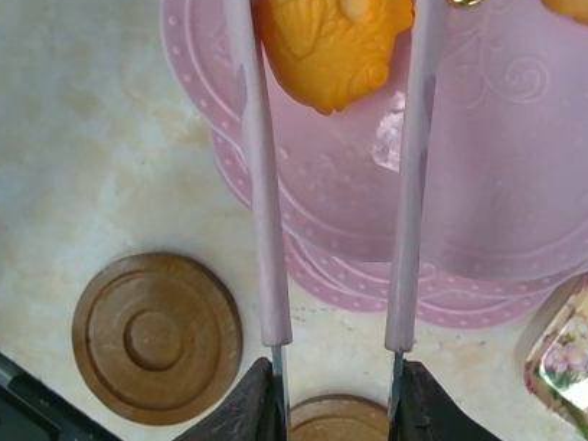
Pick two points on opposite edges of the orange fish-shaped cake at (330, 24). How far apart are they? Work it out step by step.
True size ≈ 3.3 cm
Endpoints: (255, 24), (411, 24)
Apparent size = 411 - 255 = 156 px
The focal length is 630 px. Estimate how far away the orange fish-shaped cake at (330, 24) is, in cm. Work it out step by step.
Distance = focal length × true size / apparent size = 630 × 3.3 / 156 = 13.3 cm
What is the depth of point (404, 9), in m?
0.129
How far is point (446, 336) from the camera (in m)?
0.377
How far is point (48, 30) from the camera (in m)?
0.388
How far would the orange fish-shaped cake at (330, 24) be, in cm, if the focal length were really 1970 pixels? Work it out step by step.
Distance = focal length × true size / apparent size = 1970 × 3.3 / 156 = 41.7 cm
